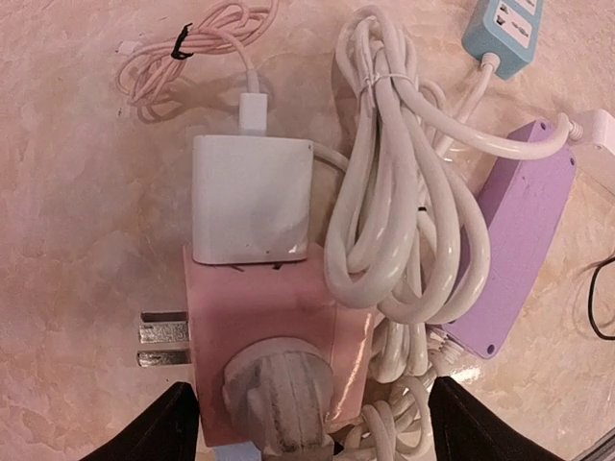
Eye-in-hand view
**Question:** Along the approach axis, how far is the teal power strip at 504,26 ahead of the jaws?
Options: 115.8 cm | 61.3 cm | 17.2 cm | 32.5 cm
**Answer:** 17.2 cm

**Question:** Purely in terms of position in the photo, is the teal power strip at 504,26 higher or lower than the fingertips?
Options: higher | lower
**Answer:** higher

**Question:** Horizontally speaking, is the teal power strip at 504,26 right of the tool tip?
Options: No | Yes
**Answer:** Yes

